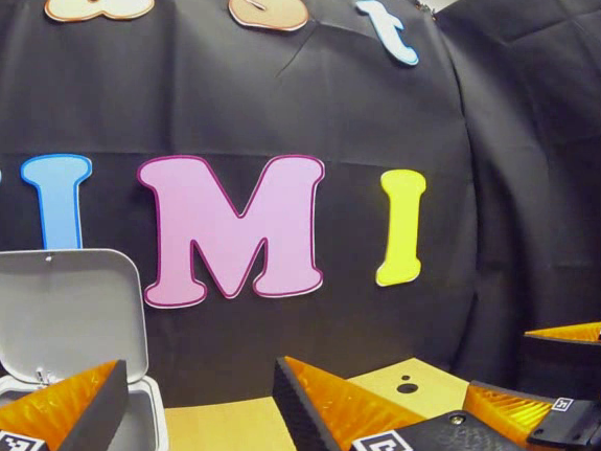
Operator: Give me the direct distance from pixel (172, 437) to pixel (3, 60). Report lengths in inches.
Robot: 37.6 in or so.
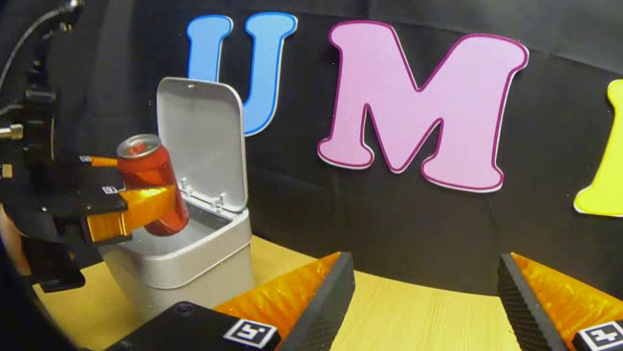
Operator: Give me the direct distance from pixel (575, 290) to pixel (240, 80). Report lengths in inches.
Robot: 26.2 in or so.
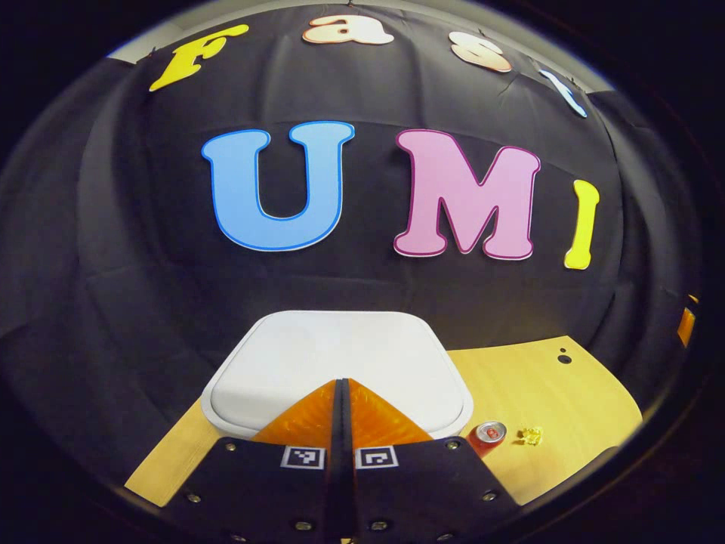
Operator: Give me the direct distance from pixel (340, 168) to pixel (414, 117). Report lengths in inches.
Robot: 8.4 in or so.
